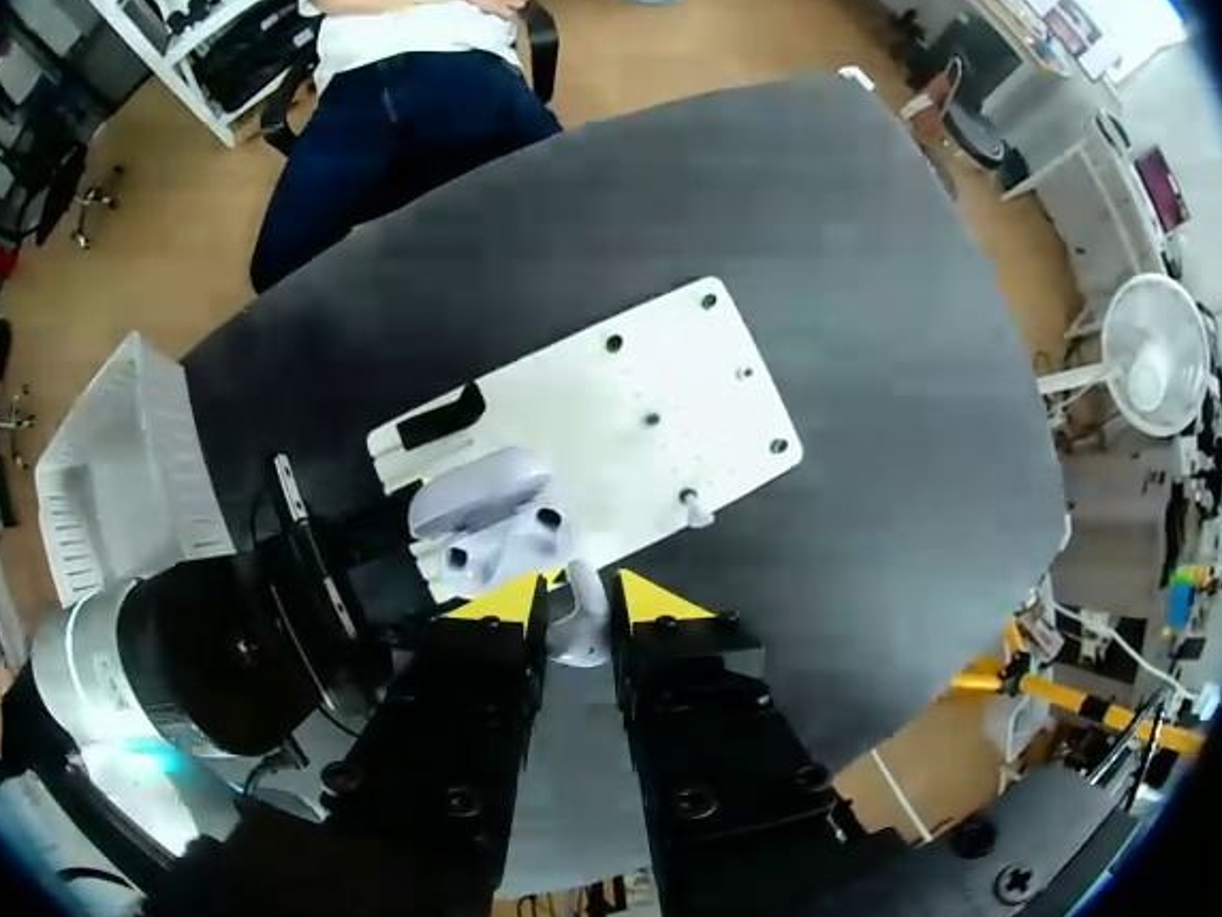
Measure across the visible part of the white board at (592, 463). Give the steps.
Physical size ≈ 15.8 cm
Edges: (540, 351), (634, 550)
Size in pixels = √((634 - 540)² + (550 - 351)²) = 220 px
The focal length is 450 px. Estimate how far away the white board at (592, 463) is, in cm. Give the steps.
Distance = focal length × physical size / size in pixels = 450 × 15.8 / 220 = 32.3 cm
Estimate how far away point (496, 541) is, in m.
0.141
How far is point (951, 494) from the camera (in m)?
0.333
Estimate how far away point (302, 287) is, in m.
0.329
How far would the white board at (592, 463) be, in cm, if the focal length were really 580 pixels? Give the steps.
Distance = focal length × physical size / size in pixels = 580 × 15.8 / 220 = 41.7 cm
